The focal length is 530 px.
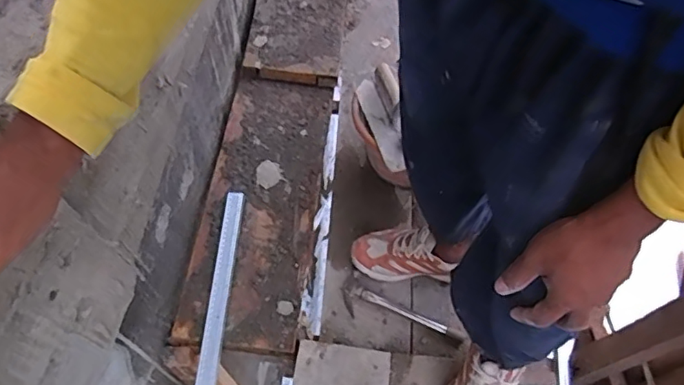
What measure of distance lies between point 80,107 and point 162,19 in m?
0.085

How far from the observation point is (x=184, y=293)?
1.131 metres

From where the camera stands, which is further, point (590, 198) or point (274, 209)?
point (274, 209)

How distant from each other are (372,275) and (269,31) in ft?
2.405

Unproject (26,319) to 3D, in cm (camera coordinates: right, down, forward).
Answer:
(-33.3, 13.4, 56.3)

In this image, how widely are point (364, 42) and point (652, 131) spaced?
3.745ft

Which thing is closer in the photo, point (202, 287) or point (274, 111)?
point (202, 287)

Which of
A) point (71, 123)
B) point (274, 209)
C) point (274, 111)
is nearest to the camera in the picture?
point (71, 123)

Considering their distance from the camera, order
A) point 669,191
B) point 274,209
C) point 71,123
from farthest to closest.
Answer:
point 274,209, point 669,191, point 71,123

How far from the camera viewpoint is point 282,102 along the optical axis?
55.12 inches

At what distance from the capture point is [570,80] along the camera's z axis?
0.488 metres

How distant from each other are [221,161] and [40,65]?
91.6 centimetres

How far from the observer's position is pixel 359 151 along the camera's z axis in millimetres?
1338

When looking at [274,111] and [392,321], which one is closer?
[392,321]

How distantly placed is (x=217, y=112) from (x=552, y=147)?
956mm

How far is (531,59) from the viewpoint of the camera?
1.738ft

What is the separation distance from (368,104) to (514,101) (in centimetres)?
62.0

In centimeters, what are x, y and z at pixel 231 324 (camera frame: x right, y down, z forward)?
(-22.9, 27.3, 109.9)

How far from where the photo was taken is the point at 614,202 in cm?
45.7

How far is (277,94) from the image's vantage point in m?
1.408

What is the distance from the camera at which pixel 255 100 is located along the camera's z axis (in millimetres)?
1388

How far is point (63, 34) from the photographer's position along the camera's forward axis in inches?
15.05

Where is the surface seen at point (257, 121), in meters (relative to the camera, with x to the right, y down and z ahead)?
(-0.216, -0.181, 1.365)
